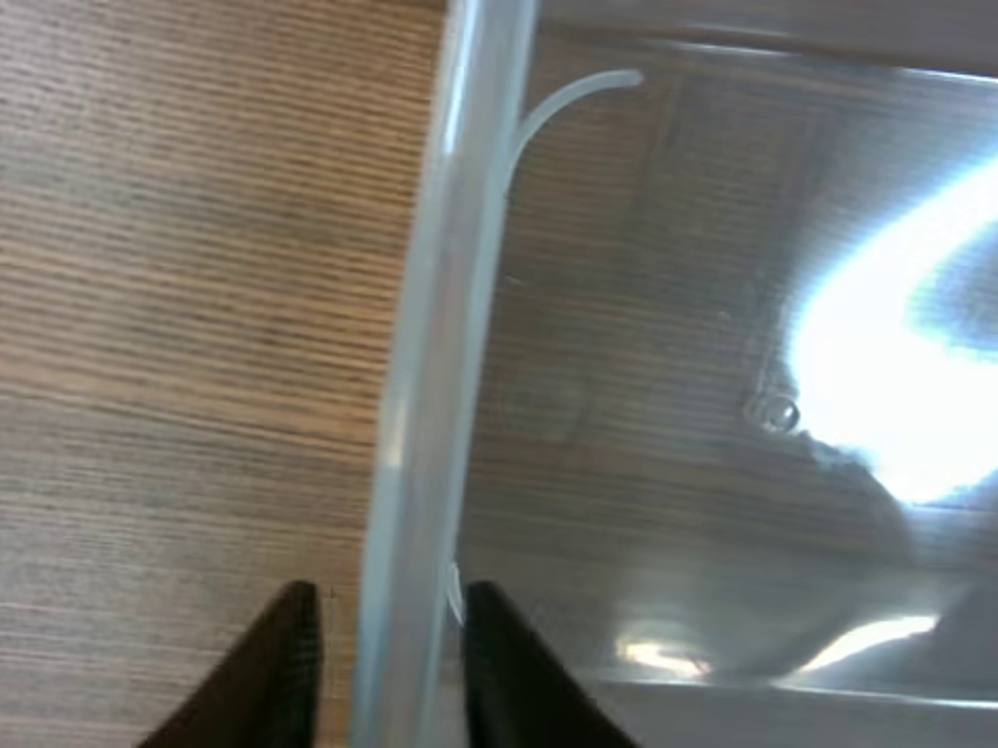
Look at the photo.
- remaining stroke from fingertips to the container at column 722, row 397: 8 centimeters
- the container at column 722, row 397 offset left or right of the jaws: right 8 centimeters
